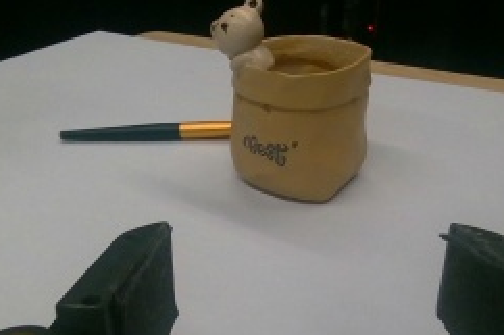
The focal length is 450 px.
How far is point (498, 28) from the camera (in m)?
1.513
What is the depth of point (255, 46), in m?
0.241
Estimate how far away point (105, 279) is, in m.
0.074
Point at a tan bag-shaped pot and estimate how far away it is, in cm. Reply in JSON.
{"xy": [300, 100], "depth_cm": 23.1}
